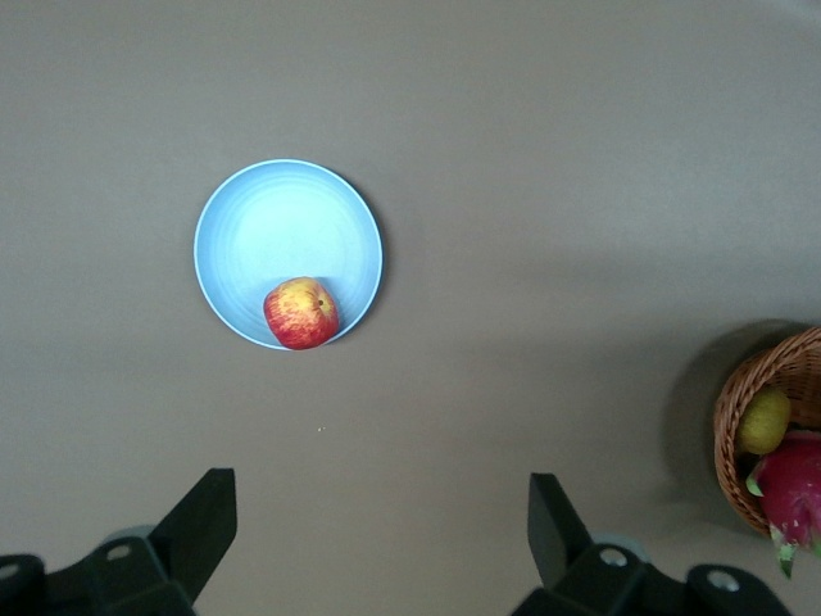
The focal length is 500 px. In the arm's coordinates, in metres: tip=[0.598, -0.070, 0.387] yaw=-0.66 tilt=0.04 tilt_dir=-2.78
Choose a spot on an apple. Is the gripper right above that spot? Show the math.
Apple: at (300, 311)
Spot straight below the gripper: (413, 325)
Gap right in the picture ≈ -0.107 m
Gap up in the picture ≈ 0.027 m
Picture right, in the arm's axes = (cos(yaw), sin(yaw)) = (cos(-0.66), sin(-0.66)) = (0.790, -0.613)
Picture up, in the arm's axes = (-sin(yaw), cos(yaw)) = (0.613, 0.790)
Move = gap right × picture right + gap up × picture up = -0.107 × (0.790, -0.613) + 0.027 × (0.613, 0.790) = (-0.068, 0.087) m
Target = tip + move = (0.598, -0.070) + (-0.068, 0.087) = (0.530, 0.017) m
Distance to move = √((-0.068)² + 0.087²) = 0.110 m
Lined up (within 0.02 m)? 0.110 ≥ 0.02, so no
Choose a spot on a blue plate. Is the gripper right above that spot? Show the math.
Blue plate: at (280, 221)
Spot straight below the gripper: (413, 325)
Gap right in the picture ≈ -0.140 m
Gap up in the picture ≈ 0.117 m
Picture right, in the arm's axes = (cos(yaw), sin(yaw)) = (cos(-0.66), sin(-0.66)) = (0.790, -0.613)
Picture up, in the arm's axes = (-sin(yaw), cos(yaw)) = (0.613, 0.790)
Move = gap right × picture right + gap up × picture up = -0.140 × (0.790, -0.613) + 0.117 × (0.613, 0.790) = (-0.039, 0.178) m
Target = tip + move = (0.598, -0.070) + (-0.039, 0.178) = (0.559, 0.108) m
Distance to move = √((-0.039)² + 0.178²) = 0.182 m
Lined up (within 0.02 m)? 0.182 ≥ 0.02, so no
